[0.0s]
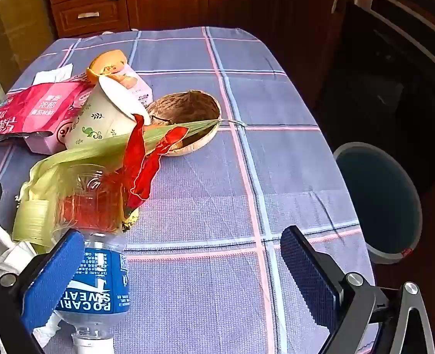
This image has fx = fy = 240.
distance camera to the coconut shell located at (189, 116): 288 millimetres
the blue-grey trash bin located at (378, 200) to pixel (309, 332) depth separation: 249 millimetres
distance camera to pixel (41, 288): 61 millimetres
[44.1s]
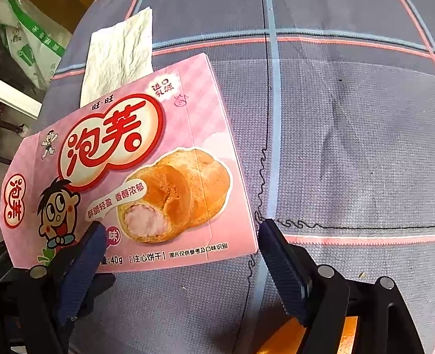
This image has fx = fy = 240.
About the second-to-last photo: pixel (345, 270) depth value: 200 millimetres
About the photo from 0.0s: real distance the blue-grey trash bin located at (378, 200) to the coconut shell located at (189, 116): 417 millimetres
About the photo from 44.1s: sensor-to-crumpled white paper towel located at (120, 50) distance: 196 millimetres
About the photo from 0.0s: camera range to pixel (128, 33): 449 millimetres
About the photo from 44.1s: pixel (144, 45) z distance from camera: 189 millimetres
